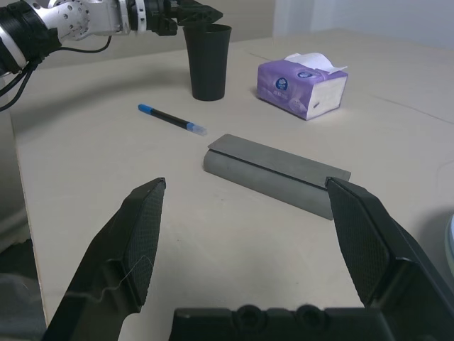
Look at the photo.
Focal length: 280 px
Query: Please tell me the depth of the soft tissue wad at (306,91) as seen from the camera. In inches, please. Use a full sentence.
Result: The soft tissue wad at (306,91) is at a depth of 17.1 in.
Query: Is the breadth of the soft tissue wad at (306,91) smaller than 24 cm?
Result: yes
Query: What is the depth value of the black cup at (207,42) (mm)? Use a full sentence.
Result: The depth of the black cup at (207,42) is 447 mm.
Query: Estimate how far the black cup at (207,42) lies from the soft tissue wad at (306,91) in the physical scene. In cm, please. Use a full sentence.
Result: The straight-line distance between the soft tissue wad at (306,91) and the black cup at (207,42) is 17.7 cm.
